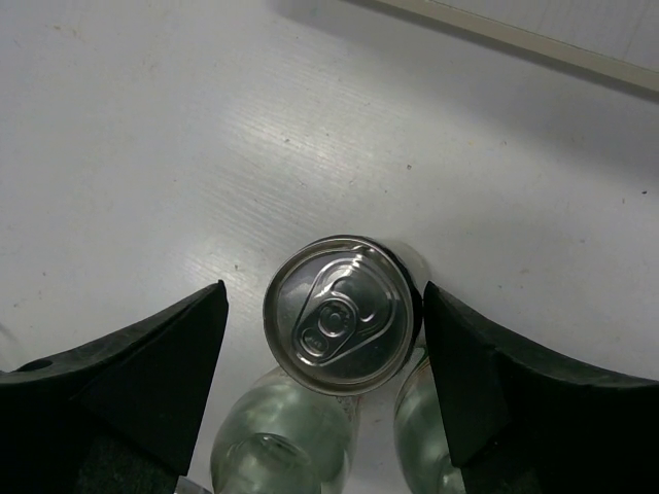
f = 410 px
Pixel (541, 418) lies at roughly 0.060 metres from the camera.
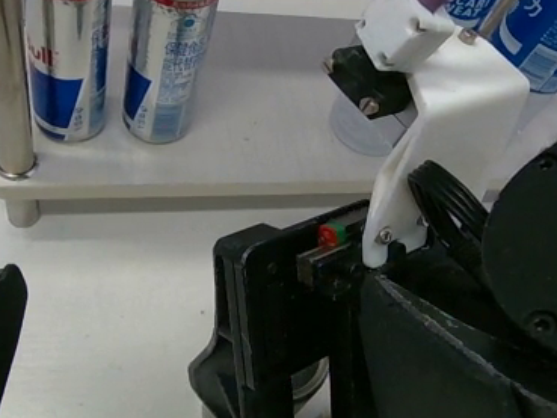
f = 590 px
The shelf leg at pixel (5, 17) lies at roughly 0.291 metres from the camera.
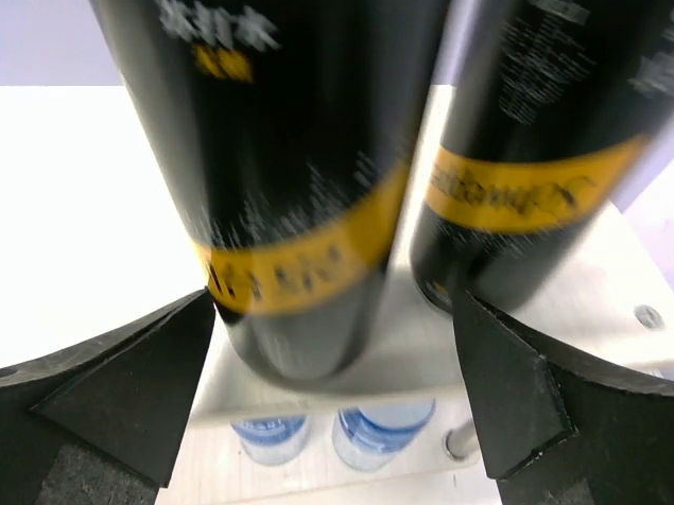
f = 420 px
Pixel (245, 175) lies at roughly 0.074 metres from the camera.
